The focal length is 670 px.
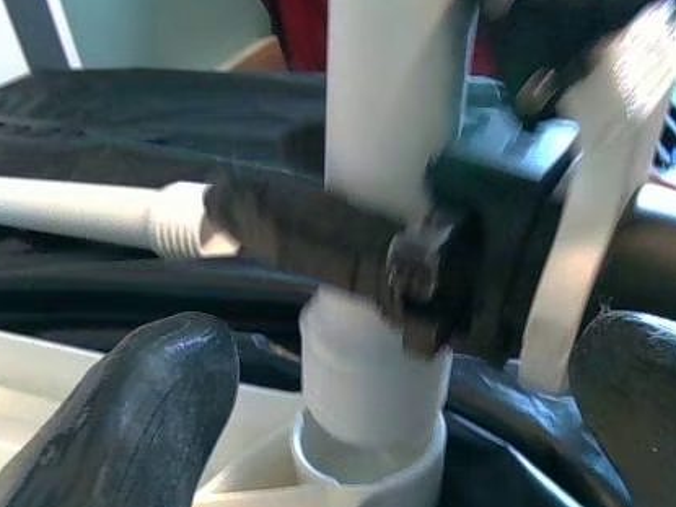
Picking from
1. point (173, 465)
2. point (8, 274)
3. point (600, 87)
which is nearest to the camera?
point (173, 465)

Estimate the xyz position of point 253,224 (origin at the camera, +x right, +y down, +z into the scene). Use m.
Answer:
(-0.024, -0.008, 0.190)

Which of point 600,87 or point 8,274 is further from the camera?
point 8,274

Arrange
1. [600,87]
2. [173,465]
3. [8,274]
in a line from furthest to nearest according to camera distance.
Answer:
[8,274] > [600,87] > [173,465]

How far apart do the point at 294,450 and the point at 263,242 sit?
93 mm

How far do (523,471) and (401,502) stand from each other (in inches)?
1.97

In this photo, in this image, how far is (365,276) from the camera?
173 mm

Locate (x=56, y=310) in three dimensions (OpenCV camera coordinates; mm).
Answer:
(-171, 35, 403)

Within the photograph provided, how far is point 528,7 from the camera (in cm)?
13.8

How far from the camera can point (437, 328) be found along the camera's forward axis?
0.16 meters

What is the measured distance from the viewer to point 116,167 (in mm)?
581

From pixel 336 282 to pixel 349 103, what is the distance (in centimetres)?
4.7

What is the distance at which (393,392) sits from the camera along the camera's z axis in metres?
0.21

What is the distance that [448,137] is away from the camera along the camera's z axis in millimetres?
173

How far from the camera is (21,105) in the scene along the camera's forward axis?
0.81 metres

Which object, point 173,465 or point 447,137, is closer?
point 173,465

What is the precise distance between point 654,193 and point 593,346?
68 millimetres

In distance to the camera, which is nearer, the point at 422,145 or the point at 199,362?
the point at 199,362

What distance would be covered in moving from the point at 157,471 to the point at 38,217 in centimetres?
45.7

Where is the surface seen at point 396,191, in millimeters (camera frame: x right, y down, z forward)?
(16, -16, 174)

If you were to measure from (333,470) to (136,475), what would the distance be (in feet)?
0.59

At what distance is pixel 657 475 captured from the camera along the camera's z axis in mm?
81

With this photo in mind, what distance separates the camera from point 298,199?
18.3 cm
